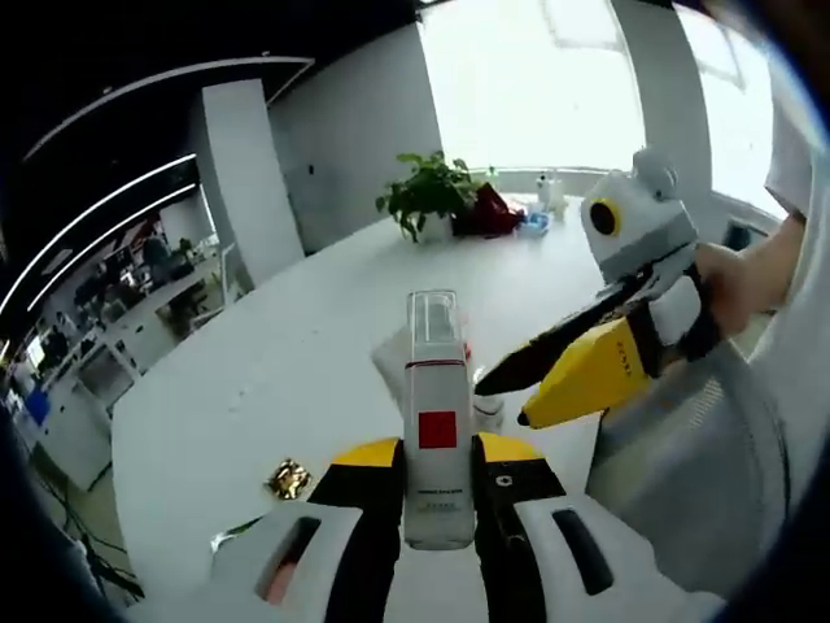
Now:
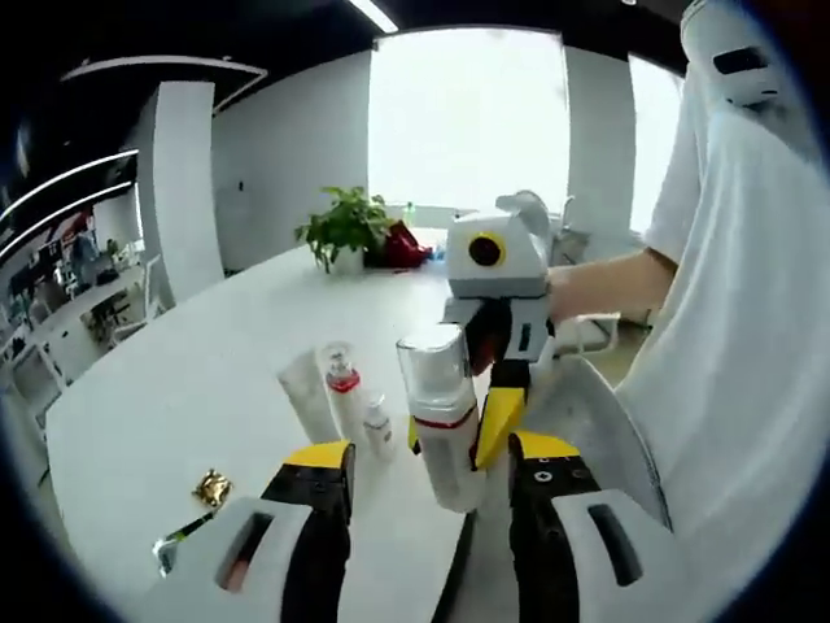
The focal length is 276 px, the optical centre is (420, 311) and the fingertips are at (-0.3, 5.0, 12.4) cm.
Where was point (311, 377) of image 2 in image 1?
[404, 355]
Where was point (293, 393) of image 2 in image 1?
[387, 373]
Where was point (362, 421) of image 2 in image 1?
[471, 405]
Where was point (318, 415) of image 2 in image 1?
[407, 401]
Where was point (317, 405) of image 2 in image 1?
[406, 389]
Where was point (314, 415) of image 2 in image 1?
[406, 400]
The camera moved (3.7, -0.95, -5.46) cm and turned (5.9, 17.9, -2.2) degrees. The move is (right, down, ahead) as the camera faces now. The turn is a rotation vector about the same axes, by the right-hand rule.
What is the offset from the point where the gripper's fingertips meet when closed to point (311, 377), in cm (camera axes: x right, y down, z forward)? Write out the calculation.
Match in image 1: (404, 355)
Lens distortion: too large to triangulate
Depth ≈ 28.5 cm
Right of the camera ≈ -12.2 cm
Down from the camera ≈ 7.4 cm
From the fingertips = (right, down, depth) − fingertips = (-12.2, 7.4, 28.5) − (-0.3, 5.0, 12.4) = (-11.9, 2.4, 16.1) cm
Is that point where the fingertips would close? no
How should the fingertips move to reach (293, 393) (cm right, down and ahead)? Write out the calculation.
Match in image 1: (387, 373)
Lens distortion: too large to triangulate
Depth ≈ 26.0 cm
Right of the camera ≈ -13.4 cm
Down from the camera ≈ 8.7 cm
From the fingertips = (right, down, depth) − fingertips = (-13.4, 8.7, 26.0) − (-0.3, 5.0, 12.4) = (-13.1, 3.7, 13.6) cm
Is that point where the fingertips would close? no
